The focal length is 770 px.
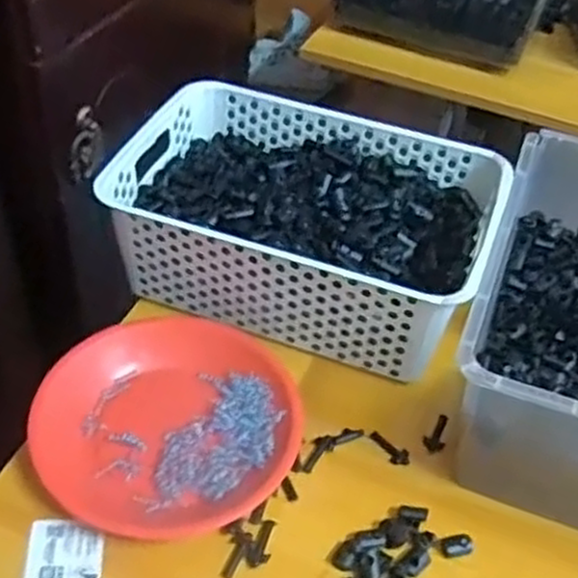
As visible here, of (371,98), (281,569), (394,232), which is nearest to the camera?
(281,569)

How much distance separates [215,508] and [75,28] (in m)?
0.407

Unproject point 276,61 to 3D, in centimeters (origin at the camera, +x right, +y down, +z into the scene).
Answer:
(-2.9, -53.4, 185.0)

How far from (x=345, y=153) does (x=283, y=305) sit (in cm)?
17.6

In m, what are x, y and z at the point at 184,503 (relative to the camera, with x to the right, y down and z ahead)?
(-0.074, 0.151, 0.536)

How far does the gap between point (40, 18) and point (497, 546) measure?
0.521m

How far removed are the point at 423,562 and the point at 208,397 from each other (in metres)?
0.209

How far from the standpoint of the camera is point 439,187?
2.332 feet

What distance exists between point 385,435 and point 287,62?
1422 millimetres

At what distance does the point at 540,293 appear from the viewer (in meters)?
0.669

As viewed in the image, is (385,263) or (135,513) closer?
(135,513)

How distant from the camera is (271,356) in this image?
0.627m

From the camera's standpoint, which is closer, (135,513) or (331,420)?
(135,513)

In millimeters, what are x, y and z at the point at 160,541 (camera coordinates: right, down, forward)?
(-88, 172, 516)

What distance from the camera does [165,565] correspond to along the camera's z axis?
503mm

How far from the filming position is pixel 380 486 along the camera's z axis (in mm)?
558

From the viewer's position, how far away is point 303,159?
0.701 meters

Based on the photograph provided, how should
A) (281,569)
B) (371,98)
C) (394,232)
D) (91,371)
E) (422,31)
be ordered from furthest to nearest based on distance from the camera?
(371,98), (422,31), (394,232), (91,371), (281,569)

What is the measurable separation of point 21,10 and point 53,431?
318mm

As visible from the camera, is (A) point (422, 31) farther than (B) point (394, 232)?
Yes

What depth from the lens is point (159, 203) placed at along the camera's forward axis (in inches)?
26.31

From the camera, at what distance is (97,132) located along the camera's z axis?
0.727 metres

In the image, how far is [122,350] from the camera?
0.610 m
